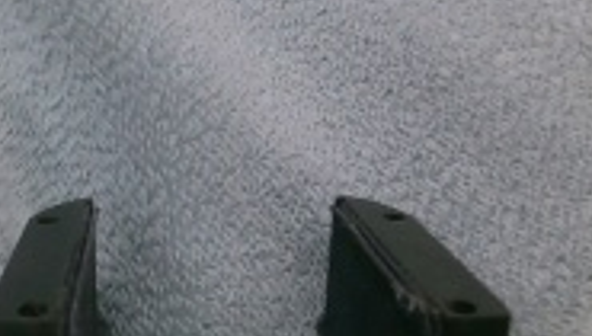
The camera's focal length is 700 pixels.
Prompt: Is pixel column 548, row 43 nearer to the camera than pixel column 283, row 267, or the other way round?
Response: pixel column 283, row 267

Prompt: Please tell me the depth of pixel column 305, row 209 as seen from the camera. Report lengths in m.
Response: 0.116 meters from the camera.

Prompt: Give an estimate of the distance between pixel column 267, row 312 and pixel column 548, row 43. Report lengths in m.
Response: Looks like 0.080 meters.

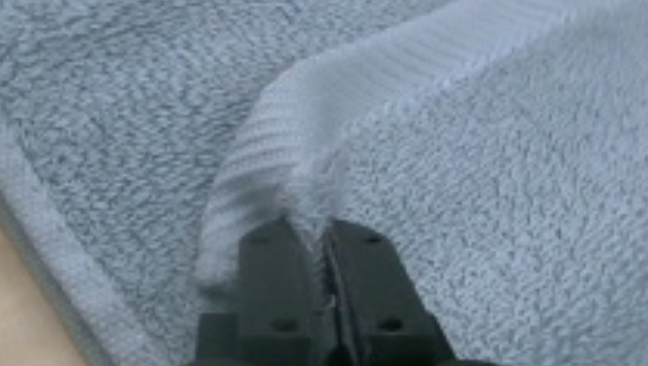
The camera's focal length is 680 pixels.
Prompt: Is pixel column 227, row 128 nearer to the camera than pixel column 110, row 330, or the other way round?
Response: pixel column 110, row 330

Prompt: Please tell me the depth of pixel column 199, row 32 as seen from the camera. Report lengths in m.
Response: 0.135 meters from the camera.

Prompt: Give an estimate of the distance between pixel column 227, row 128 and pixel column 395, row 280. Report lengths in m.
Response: Looks like 0.048 meters.

